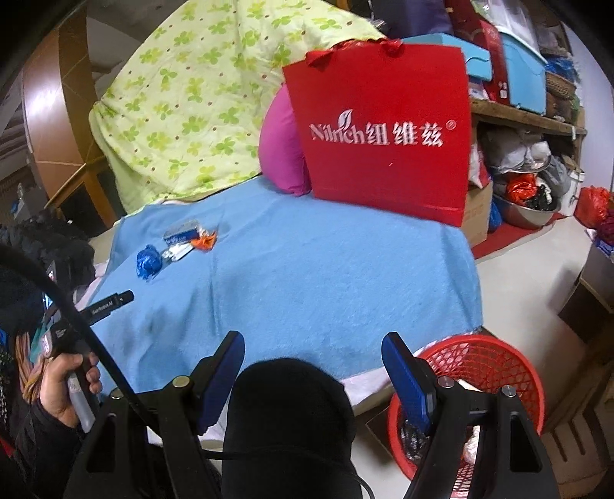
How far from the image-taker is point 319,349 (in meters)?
0.286

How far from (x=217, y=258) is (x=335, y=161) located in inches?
12.03

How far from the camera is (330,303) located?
0.321 m

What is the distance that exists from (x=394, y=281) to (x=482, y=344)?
175 millimetres

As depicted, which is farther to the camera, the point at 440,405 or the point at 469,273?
the point at 469,273

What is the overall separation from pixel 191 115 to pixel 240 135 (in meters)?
0.291

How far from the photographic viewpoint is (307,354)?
0.283 m

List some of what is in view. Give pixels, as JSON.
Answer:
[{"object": "black cable", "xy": [77, 322]}]

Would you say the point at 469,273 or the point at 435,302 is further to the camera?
the point at 469,273

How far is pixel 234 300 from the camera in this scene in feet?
1.161

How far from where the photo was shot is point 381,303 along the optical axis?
1.014 ft

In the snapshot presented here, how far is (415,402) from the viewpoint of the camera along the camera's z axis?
0.070m

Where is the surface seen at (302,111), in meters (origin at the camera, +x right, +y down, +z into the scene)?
(-0.016, -0.312, 0.386)

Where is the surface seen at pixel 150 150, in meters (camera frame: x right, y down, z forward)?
(-0.791, -0.597, 0.856)

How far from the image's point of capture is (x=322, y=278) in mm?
354

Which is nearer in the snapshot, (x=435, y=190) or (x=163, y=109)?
(x=435, y=190)

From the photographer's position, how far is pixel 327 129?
1.234 feet

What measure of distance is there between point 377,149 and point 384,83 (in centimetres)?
12.0
